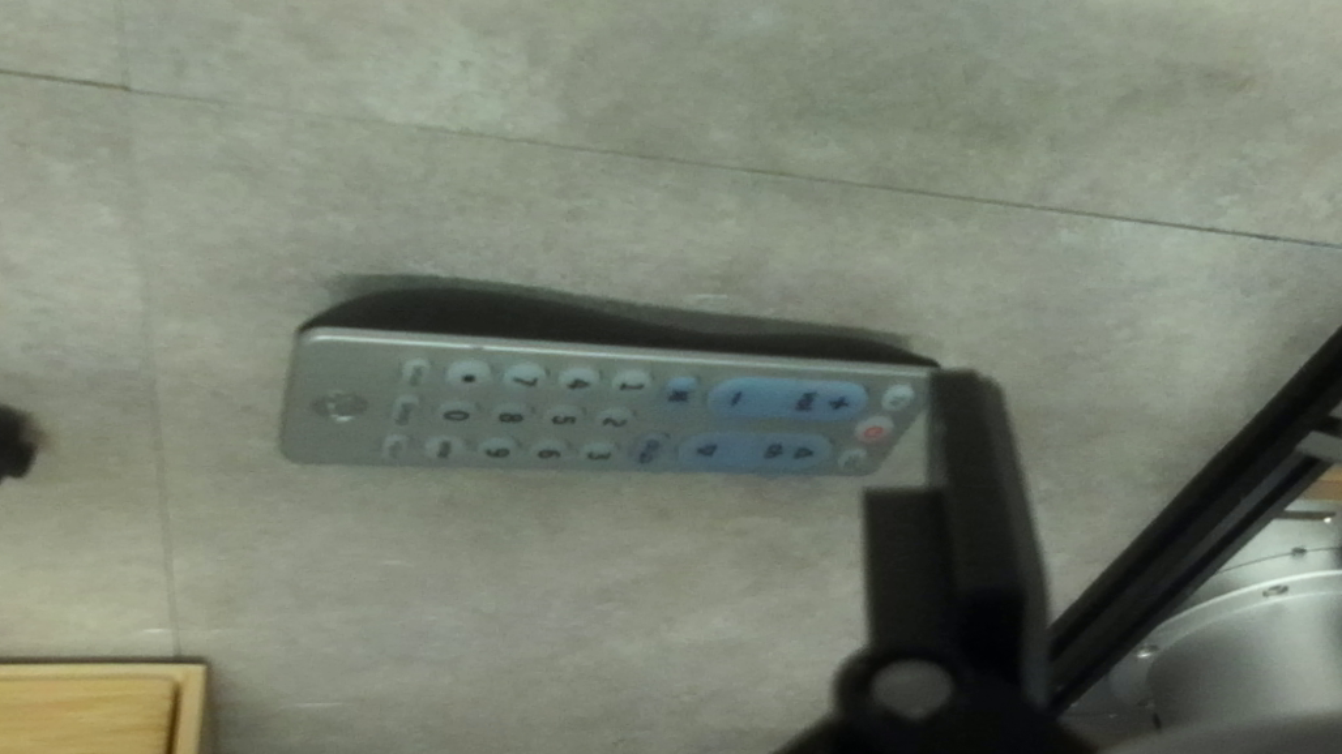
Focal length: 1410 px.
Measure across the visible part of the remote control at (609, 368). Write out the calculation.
True span ≈ 4.0 cm
Endpoints: (606, 471), (611, 308)
Span in pixels = √((611 - 606)² + (471 - 308)²) = 163 px
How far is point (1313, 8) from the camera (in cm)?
29.1
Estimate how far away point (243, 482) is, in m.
0.370
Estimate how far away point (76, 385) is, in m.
0.328
